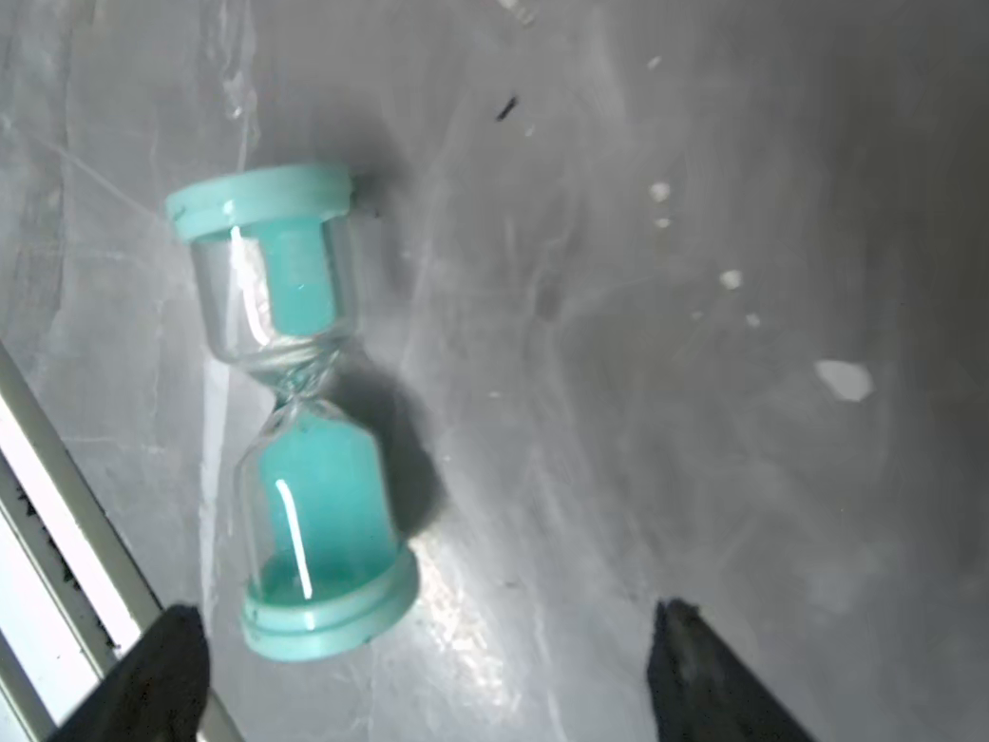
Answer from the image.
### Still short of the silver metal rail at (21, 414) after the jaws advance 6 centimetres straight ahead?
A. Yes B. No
A

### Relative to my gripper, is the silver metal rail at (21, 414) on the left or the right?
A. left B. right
A

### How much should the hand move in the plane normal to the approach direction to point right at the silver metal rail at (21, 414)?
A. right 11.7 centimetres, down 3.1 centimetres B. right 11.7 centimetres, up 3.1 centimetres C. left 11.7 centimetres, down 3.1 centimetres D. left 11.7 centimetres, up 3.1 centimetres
C

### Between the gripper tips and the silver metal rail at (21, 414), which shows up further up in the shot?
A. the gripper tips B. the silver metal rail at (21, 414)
B

